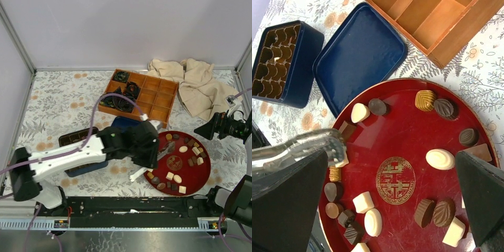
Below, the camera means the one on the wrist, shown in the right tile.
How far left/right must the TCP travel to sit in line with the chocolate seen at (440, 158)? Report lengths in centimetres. Right: 6cm
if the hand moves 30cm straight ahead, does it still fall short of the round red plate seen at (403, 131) No
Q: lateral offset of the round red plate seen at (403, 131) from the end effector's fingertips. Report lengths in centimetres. Right: 2cm
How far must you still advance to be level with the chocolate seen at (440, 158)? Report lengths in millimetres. 76mm
